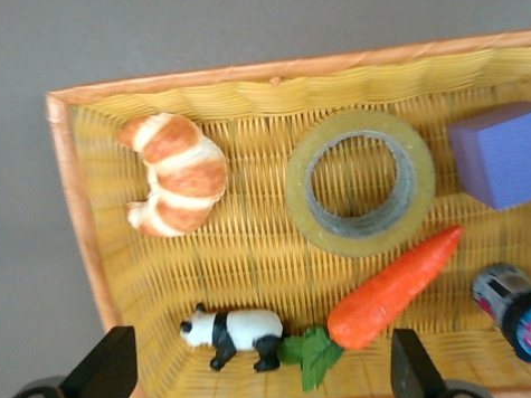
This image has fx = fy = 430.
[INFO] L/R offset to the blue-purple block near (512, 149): right: 17 cm
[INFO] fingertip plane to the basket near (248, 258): 22 cm
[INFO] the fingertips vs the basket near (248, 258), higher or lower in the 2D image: lower
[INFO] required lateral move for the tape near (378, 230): right
